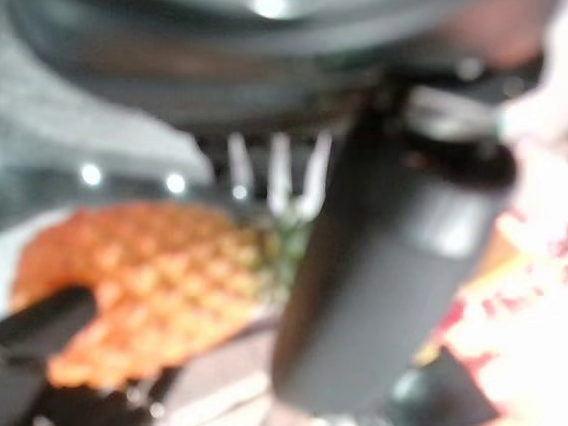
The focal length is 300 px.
Depth-wise, which is further back, pixel (267, 157) or pixel (285, 331)?
The more distant is pixel (267, 157).
Check which of pixel (22, 253) and pixel (392, 325) is farther from the camera.
That would be pixel (22, 253).
Of the two, pixel (313, 150) and pixel (358, 31), which one is farther back?
Pixel (313, 150), I'd say.
what is distance of pixel (261, 74) to the camera
(in centimeters)
Its depth is about 6.1 centimeters.
How far does pixel (313, 150) sit from pixel (358, 31)? (in centimeters)
It's about 7.3 centimeters.
